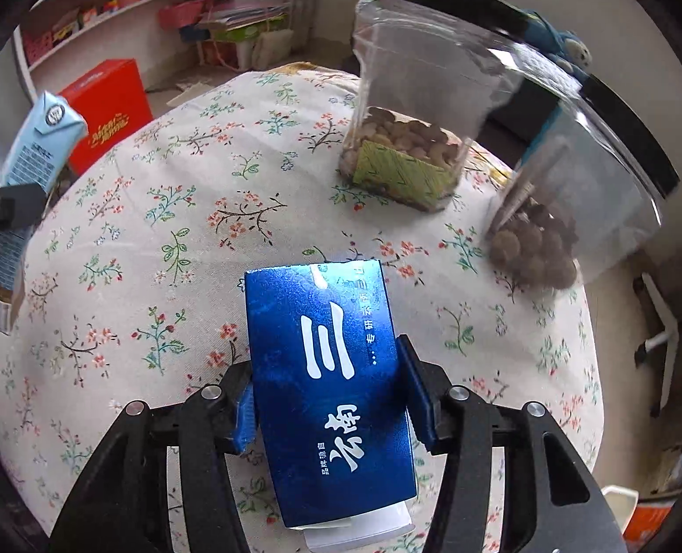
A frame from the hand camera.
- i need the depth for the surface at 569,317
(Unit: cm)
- around 19.7 cm
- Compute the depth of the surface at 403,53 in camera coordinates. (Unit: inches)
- around 4.5 in
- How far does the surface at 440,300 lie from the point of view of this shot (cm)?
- around 18.2 cm
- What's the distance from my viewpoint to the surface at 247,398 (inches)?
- around 3.3 in
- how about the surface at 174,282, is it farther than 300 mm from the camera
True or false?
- false
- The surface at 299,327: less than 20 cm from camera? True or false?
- true
